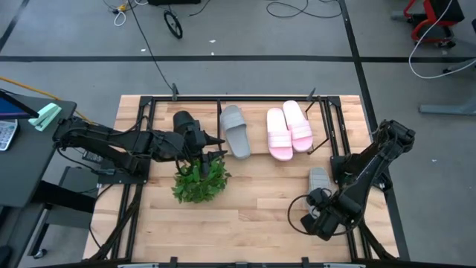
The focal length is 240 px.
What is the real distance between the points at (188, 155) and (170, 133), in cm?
10.6
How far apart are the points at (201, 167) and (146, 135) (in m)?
0.17
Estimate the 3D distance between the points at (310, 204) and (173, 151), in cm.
48.9
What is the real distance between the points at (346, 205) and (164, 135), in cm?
51.5
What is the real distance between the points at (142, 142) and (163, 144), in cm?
9.3
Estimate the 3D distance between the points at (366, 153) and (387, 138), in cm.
17.7
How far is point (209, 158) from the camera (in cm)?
69.6
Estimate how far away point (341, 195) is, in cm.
64.0
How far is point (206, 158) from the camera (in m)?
0.69
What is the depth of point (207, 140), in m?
0.74
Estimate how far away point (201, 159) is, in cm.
70.3
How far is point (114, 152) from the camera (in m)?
0.85
